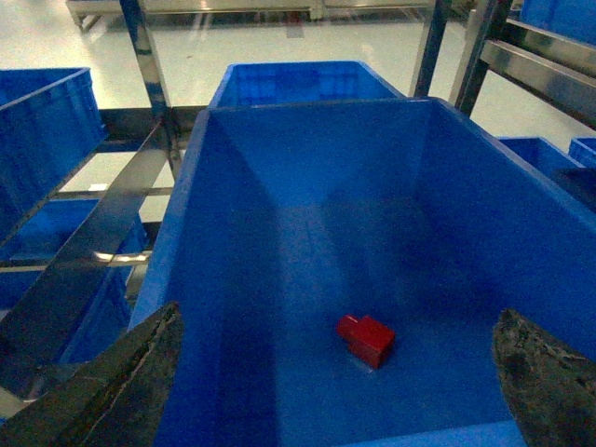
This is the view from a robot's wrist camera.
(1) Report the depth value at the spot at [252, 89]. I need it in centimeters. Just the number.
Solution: 89.9
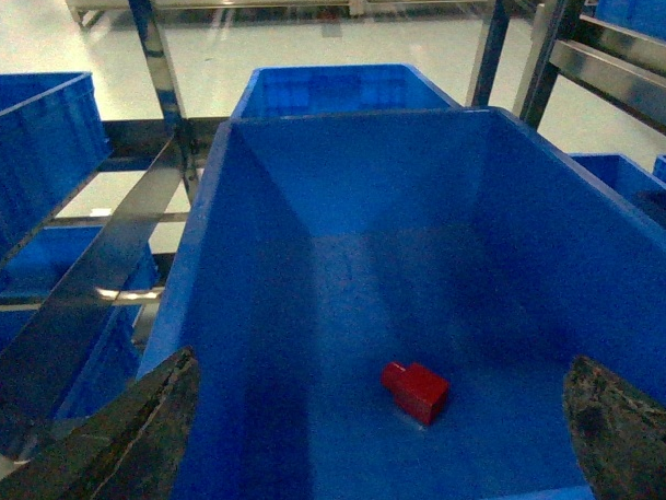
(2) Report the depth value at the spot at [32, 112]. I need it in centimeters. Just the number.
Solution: 68.7
